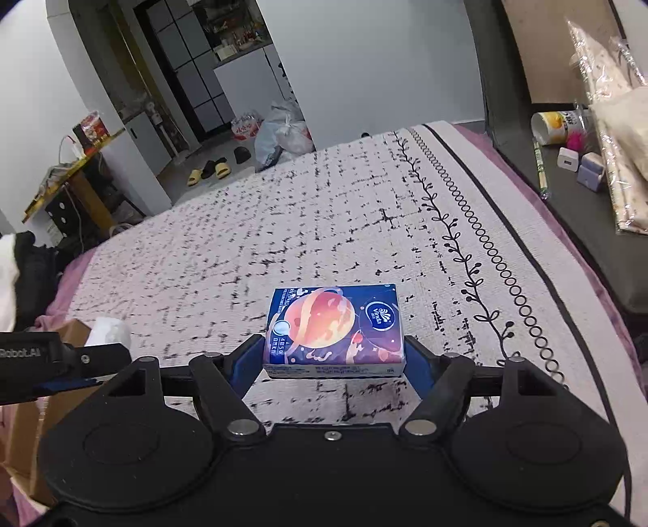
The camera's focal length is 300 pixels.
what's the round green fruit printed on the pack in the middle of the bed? the round fruit on the pack is pink and orange rather than green, and it looks like a peach.
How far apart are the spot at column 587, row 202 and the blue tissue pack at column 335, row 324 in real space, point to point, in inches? Around 14.9 inches
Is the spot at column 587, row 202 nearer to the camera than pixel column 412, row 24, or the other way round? The spot at column 587, row 202
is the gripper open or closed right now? the gripper is open, with its two jaws spread apart.
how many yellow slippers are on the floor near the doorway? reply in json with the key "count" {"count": 2}
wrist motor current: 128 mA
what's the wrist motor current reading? the wrist motor current is 128 mA.
